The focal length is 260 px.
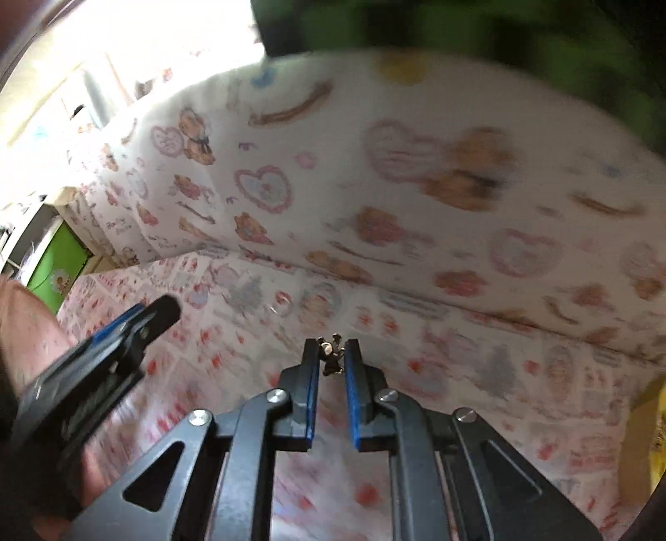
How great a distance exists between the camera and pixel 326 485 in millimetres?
99

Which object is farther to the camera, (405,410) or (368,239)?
(368,239)

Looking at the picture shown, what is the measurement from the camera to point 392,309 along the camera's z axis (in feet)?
0.496

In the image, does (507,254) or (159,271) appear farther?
(159,271)

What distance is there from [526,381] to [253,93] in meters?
0.202

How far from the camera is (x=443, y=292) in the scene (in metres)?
0.139

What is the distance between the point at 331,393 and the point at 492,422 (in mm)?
95

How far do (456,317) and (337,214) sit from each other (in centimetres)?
9.4

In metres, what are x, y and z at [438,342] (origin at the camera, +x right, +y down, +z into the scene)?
(0.062, 0.036, 0.136)

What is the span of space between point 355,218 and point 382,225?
0.042 ft

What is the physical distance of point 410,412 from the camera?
70mm

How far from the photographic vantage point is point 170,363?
0.154 meters

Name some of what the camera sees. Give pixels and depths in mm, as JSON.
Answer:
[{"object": "small metal trinket", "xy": [331, 354], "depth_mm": 129}, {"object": "printed bedsheet", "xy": [458, 375], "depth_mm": 124}]

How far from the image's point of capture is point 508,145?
5.8 centimetres

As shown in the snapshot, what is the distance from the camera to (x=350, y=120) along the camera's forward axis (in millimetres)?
75

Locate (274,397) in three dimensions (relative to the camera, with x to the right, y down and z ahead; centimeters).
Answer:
(-1.9, 3.9, 7.7)

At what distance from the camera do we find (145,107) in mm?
93
